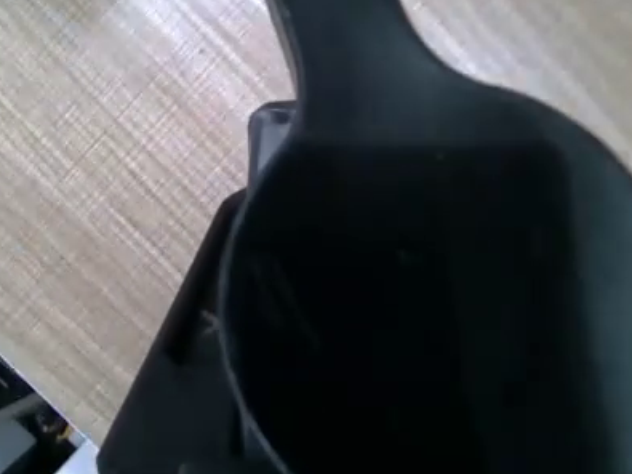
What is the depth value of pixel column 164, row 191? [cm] 17.7 centimetres
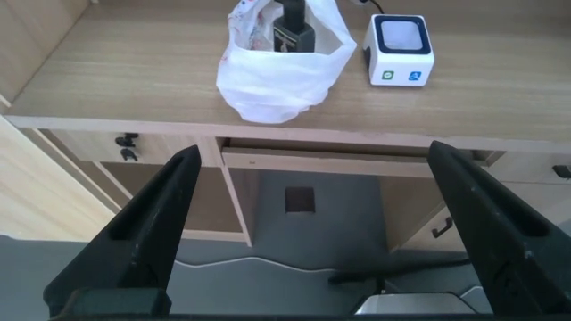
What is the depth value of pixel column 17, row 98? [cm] 46.0 centimetres
